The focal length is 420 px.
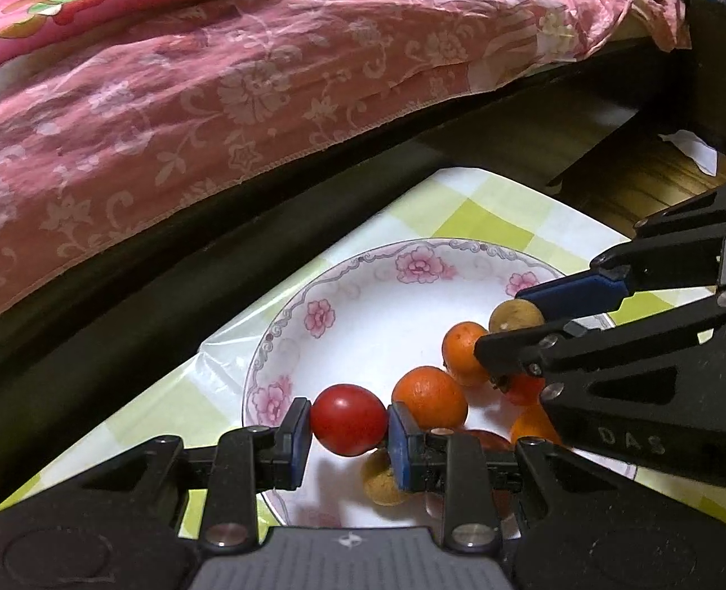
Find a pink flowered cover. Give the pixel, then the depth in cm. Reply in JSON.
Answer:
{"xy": [232, 89], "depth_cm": 19.9}

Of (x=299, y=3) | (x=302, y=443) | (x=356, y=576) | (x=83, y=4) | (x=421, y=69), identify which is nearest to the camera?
(x=356, y=576)

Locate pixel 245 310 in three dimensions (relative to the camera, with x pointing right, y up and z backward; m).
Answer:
(-0.070, -0.009, -0.242)

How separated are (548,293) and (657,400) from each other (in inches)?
3.45

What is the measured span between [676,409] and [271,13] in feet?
0.877

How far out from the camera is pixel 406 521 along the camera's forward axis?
15.6 centimetres

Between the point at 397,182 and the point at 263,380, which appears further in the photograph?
the point at 397,182

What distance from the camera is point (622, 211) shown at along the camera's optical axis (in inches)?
28.54

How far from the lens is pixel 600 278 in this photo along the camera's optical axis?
0.463 ft

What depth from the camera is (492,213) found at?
0.287 meters

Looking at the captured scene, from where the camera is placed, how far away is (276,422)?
17.8cm

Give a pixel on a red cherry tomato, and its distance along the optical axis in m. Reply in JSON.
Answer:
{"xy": [348, 419], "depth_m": 0.139}

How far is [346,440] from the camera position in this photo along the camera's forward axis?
0.138m

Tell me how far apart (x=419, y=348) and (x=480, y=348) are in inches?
2.08

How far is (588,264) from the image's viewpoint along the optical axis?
9.89 inches

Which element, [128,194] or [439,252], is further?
[439,252]

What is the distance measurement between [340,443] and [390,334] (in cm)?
9.1

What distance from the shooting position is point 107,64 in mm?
165

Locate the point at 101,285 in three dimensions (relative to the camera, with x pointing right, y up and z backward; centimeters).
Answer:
(-14.3, 0.6, -19.7)
